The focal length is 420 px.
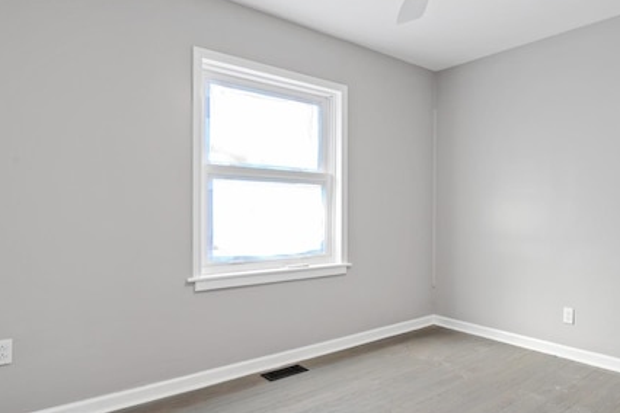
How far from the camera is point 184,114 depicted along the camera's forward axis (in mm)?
2824

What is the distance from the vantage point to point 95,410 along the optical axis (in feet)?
8.14

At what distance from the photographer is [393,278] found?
12.8 ft

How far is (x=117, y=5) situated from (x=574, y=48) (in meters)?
3.20

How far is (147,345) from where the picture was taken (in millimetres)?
2661

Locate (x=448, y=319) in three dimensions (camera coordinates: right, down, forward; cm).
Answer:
(139, 112, 406)

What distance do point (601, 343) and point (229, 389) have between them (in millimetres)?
2677

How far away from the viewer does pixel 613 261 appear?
9.44 ft

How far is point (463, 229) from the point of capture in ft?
12.9

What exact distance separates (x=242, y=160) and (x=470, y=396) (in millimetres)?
2200

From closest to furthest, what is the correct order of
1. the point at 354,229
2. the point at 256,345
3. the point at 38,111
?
the point at 38,111
the point at 256,345
the point at 354,229

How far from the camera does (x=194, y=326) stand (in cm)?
282

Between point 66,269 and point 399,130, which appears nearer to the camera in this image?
point 66,269

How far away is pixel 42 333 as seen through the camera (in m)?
2.38

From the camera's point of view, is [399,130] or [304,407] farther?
[399,130]

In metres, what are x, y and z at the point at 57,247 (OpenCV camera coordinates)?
(-1.32, 0.22, 2.42)

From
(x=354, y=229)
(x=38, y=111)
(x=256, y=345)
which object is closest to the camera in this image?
(x=38, y=111)

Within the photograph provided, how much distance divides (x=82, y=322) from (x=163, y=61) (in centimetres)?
159

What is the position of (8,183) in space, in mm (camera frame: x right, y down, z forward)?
(-1483, -110, 2310)

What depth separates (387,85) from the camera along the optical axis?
387 cm

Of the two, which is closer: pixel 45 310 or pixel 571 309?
pixel 45 310

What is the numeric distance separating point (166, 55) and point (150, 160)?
0.66 meters

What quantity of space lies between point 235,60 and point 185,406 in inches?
87.4
